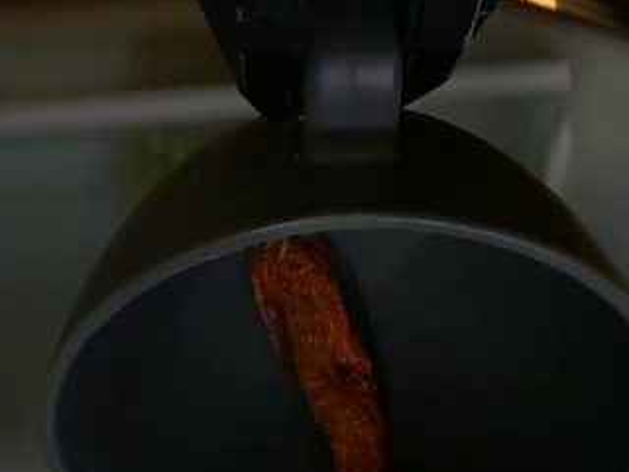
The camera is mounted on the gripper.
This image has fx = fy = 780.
Prompt: What is the distance between the camera and pixel [374, 429]? (in centimeters)
Response: 13.6 cm

Prompt: What is the distance between the camera and pixel [488, 461]? (in centimeters)
Response: 14.6 cm

Prompt: What is the distance between the camera and pixel [451, 63]? (in centimeters)
Response: 8.6 cm

Prompt: What is the distance between the camera and pixel [166, 333]? (in centimeters)
Response: 15.0 cm

Prompt: What is the distance between the camera and pixel [464, 467]? (in centimeters)
Response: 14.9 cm

Prompt: What is the distance between the camera and pixel [626, 413]? (in centimeters)
Response: 11.8 cm

Prompt: What is the depth value of pixel [234, 343]? (in centimeters)
Response: 16.4 cm

